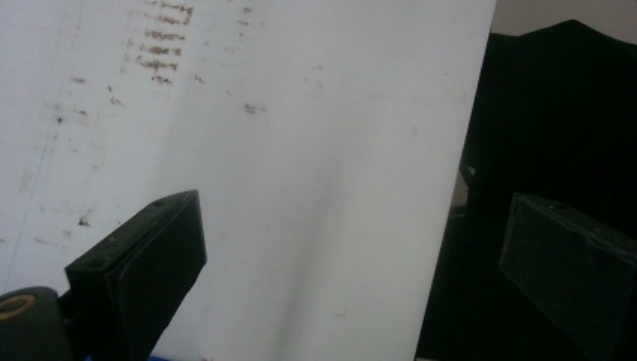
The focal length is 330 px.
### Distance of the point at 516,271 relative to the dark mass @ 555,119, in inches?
The distance separating the dark mass @ 555,119 and the point at 516,271 is roughly 13.3 inches.

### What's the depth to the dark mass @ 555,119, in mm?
The estimated depth of the dark mass @ 555,119 from the camera is 347 millimeters.

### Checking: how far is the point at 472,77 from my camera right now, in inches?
The point at 472,77 appears at a camera distance of 9.9 inches.

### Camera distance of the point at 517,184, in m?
Relative to the camera, the point at 517,184 sits at a depth of 0.384 meters.

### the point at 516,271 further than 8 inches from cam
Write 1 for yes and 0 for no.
0

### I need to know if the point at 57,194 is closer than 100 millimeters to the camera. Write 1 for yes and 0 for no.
0

